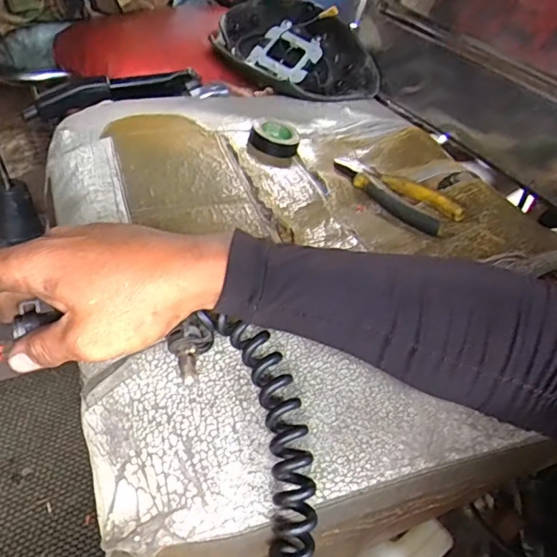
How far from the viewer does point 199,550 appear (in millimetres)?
266

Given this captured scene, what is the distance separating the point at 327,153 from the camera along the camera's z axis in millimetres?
574

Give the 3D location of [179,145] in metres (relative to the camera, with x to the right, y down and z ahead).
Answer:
(-0.097, -0.131, 0.492)

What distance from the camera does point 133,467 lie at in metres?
0.28

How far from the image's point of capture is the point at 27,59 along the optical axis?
0.82m

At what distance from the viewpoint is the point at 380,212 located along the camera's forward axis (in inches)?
19.11

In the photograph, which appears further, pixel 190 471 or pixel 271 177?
pixel 271 177

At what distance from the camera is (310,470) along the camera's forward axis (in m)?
0.28

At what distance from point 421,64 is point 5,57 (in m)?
0.64

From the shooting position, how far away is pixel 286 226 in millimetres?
415

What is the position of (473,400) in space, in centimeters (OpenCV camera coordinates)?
(11.6, 7.3, 29.6)

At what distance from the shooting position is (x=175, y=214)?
413 millimetres

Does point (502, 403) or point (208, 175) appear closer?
point (502, 403)

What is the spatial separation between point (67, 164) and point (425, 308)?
0.38 metres

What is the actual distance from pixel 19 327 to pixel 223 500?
15.5 centimetres

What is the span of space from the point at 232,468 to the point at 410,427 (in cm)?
10.9

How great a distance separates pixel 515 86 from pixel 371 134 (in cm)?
16.2

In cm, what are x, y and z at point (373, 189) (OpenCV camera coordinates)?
(9.5, -8.9, 50.1)

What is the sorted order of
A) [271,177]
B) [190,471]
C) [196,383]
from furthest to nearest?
[271,177] → [196,383] → [190,471]

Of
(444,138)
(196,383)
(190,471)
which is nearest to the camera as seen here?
(190,471)

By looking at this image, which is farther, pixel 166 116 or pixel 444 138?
pixel 444 138

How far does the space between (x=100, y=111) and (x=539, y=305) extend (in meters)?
0.50

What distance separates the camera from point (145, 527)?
266 mm
